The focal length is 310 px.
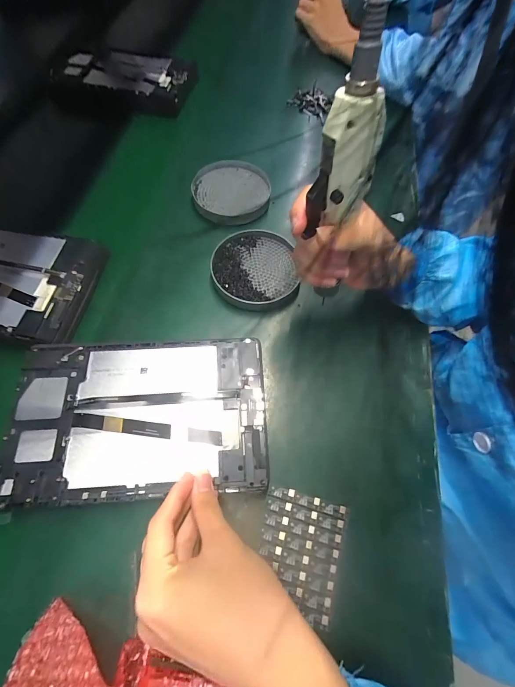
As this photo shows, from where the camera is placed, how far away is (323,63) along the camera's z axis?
63.3cm

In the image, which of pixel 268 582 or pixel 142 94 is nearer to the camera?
pixel 268 582

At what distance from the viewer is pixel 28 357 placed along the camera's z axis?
0.32m

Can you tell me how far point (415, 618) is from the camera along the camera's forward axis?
26.7 cm

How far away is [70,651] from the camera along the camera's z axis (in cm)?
22.3

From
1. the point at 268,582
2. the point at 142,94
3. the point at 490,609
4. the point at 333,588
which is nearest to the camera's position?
the point at 268,582

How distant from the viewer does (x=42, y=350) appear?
0.33 m

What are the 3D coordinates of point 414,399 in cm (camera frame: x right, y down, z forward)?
(17.7, 6.3, 35.1)

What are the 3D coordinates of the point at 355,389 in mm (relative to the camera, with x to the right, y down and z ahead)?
(115, 54, 365)

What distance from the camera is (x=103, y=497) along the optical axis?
0.885 feet

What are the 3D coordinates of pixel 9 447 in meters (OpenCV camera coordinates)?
(-0.229, 0.096, 0.286)

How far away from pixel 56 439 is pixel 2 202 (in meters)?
0.81

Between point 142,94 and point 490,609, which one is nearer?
point 490,609

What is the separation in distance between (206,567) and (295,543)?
11.3 centimetres

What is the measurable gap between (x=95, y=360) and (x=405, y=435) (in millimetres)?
339

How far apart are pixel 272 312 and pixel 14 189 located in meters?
0.82

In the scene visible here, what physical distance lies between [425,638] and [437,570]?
0.05m

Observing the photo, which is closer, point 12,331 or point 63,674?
point 63,674

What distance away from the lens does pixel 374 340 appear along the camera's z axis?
1.253 feet

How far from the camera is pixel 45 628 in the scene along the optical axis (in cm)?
24.2

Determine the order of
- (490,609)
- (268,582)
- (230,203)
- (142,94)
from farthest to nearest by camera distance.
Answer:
(142,94) > (230,203) > (490,609) > (268,582)

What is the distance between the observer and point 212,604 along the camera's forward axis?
182mm

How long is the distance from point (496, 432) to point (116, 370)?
0.38 metres
